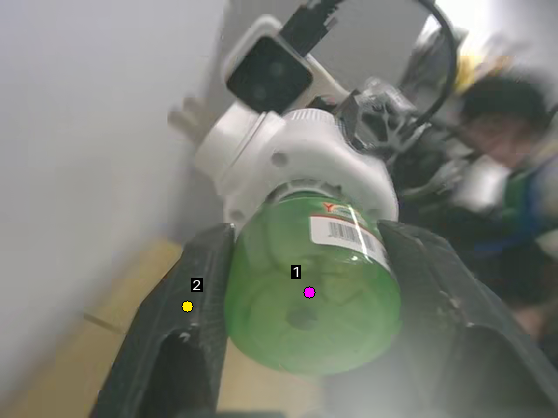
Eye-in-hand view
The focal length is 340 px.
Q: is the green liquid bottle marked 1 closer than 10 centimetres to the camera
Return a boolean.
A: true
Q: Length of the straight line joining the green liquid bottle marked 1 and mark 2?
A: 2.6 centimetres
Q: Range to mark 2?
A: 6.3 centimetres
